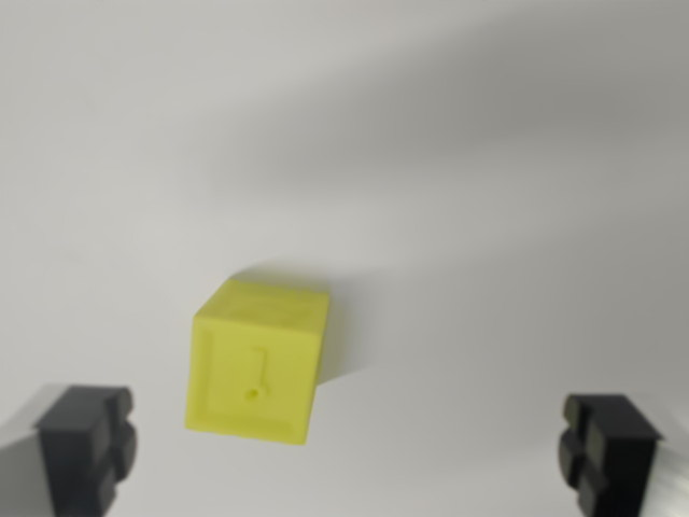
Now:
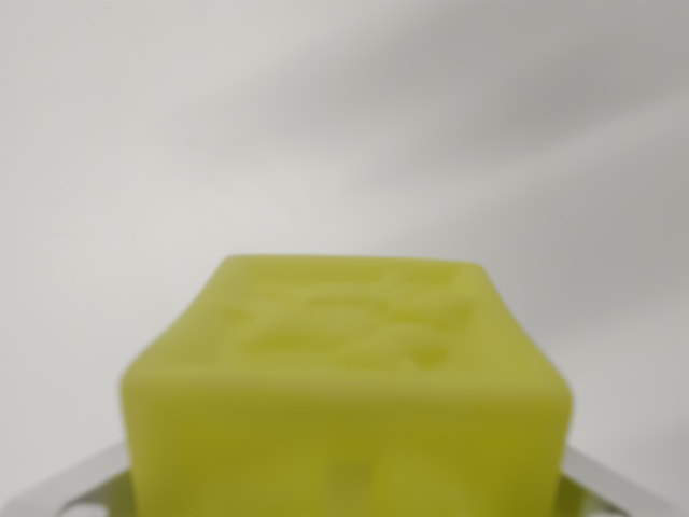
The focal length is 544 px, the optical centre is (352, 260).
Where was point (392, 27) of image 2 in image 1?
[327, 154]
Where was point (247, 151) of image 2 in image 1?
[139, 275]
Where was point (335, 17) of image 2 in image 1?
[259, 135]
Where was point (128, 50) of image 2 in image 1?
[1, 143]
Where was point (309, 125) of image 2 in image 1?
[218, 254]
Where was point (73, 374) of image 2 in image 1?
out of view
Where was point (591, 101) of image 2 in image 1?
[560, 266]
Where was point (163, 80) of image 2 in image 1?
[41, 182]
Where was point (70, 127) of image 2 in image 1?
out of view
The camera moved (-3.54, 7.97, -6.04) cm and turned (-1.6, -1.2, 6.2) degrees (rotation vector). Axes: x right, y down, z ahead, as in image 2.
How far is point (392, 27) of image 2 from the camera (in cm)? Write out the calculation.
Same point in image 1: (327, 154)
Lens distortion: small
With the camera's turn undone = (327, 154) rotated by (1.6, 1.2, -6.2) degrees = (326, 141)
Disparity in y = 141 − 27 = 114 px
Pixels from centre = 141 − 260 = -119 px
Depth = (focal length × move down − pixels from centre × move ahead) / disparity = (544 × 7.97 − (-119) × (-6.04)) / 114 = (4335.68 − 718.76) / 114 = 3616.92 / 114 = 31.7 cm
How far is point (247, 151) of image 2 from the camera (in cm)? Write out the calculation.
Same point in image 1: (139, 275)
Lens distortion: small
With the camera's turn undone = (139, 275) rotated by (1.6, 1.2, -6.2) degrees = (154, 282)
Disparity in y = 282 − 151 = 131 px
Pixels from centre = 282 − 260 = 22 px
Depth = (focal length × move down − pixels from centre × move ahead) / disparity = (544 × 7.97 − 22 × (-6.04)) / 131 = (4335.68 − (-132.88)) / 131 = 4468.56 / 131 = 34.1 cm
